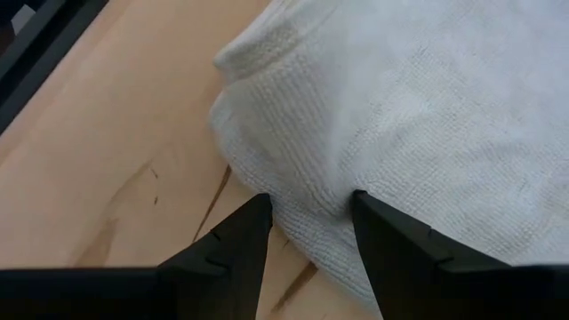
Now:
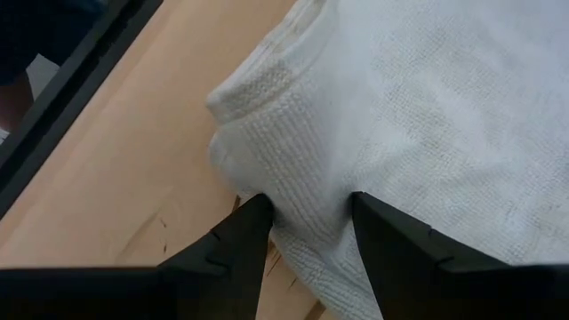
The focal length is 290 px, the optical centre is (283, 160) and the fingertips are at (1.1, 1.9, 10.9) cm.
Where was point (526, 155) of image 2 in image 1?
[548, 132]
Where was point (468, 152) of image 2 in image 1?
[488, 125]
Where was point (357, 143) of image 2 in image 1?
[367, 108]
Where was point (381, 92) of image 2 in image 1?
[403, 55]
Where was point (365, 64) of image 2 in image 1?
[386, 24]
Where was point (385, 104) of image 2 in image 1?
[406, 68]
